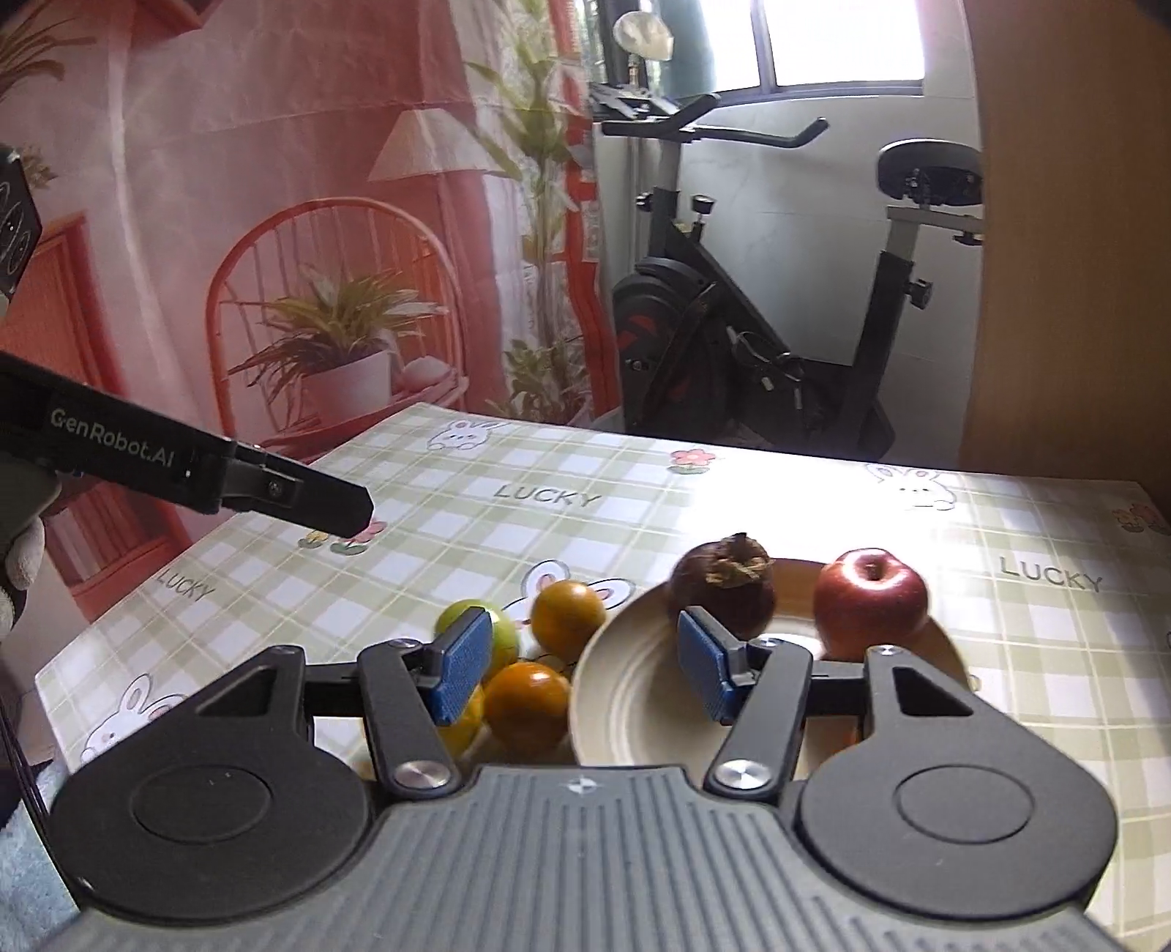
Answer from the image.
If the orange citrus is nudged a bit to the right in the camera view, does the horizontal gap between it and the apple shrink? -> yes
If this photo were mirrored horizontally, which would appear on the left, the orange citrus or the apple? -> the apple
